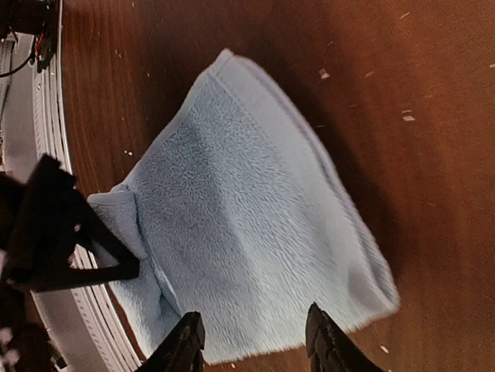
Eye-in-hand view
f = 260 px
Q1. In order to align with the light blue towel at [234, 211], should the arm translate left or right?
A1. Left

Q2. If I'm looking through this camera, how far away is the light blue towel at [234, 211] in cm?
A2. 14.7 cm

